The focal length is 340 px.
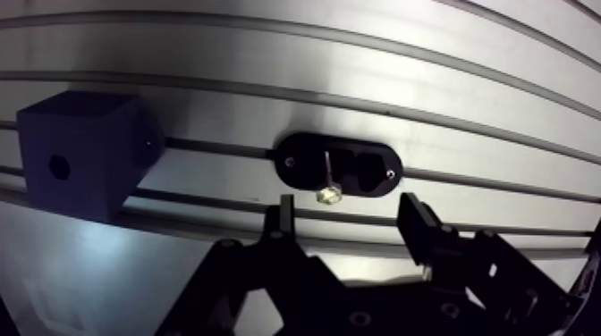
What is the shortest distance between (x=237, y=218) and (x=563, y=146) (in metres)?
0.340

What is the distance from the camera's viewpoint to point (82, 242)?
11.44 inches

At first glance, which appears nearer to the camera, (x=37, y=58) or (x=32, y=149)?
(x=32, y=149)

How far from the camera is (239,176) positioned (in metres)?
0.279

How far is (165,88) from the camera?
9.76 inches

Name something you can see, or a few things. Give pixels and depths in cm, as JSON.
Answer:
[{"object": "dark blue block", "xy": [79, 161], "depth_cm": 19.6}, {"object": "black oval holder", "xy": [338, 167], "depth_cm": 26.4}, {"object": "slotted table", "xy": [267, 54], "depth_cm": 24.0}]

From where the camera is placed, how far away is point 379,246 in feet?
1.011

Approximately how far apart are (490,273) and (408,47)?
0.185 m

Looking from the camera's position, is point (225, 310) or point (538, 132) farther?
point (538, 132)

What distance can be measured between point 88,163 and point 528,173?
1.251 ft

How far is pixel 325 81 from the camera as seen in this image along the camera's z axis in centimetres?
24.9

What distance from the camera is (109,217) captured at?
21.6cm

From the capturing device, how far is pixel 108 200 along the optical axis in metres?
0.213

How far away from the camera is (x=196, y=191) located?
284 mm

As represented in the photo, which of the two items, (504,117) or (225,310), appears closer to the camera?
(225,310)

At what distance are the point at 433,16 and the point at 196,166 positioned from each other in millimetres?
225

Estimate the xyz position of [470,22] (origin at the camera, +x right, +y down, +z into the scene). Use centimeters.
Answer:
(14.7, -12.0, 22.9)

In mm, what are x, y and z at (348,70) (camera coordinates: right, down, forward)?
(45, -76, 246)
